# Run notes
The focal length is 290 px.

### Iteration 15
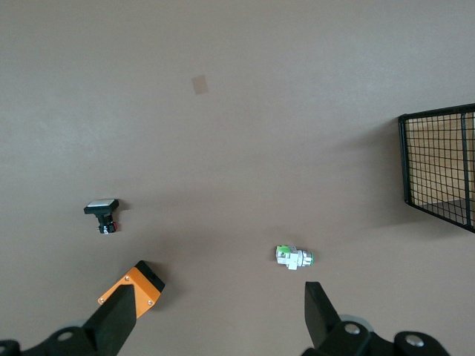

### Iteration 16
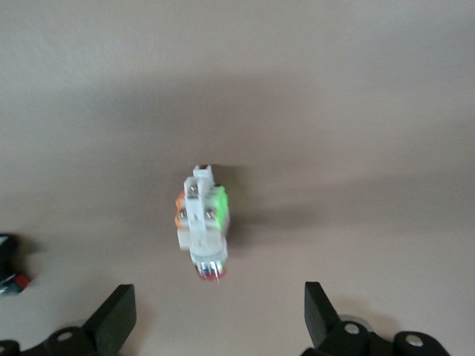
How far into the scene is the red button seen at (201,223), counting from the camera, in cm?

18.8

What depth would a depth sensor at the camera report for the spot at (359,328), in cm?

10.3

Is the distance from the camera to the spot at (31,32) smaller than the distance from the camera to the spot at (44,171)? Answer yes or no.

yes

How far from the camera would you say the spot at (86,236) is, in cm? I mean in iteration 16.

25.0

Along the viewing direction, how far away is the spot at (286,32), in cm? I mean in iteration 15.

47.5

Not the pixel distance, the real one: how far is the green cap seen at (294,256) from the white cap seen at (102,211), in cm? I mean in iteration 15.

34.8

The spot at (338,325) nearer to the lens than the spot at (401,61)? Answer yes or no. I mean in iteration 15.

yes

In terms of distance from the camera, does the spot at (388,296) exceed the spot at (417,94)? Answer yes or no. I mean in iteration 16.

yes

